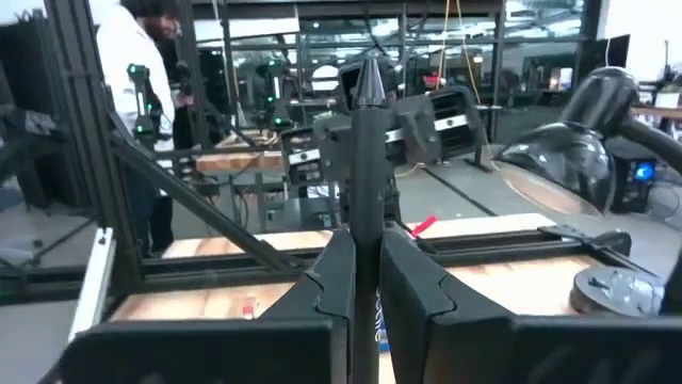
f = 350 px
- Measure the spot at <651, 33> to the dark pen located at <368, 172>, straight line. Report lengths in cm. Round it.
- 441 cm.
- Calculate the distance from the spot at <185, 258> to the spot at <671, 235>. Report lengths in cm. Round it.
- 303 cm.
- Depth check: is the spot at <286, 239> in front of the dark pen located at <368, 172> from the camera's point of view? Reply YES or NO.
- NO.
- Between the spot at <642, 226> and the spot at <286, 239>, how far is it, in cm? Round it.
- 289 cm.
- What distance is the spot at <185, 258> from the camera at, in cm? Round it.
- 56 cm.
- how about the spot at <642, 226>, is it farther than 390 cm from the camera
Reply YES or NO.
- NO.
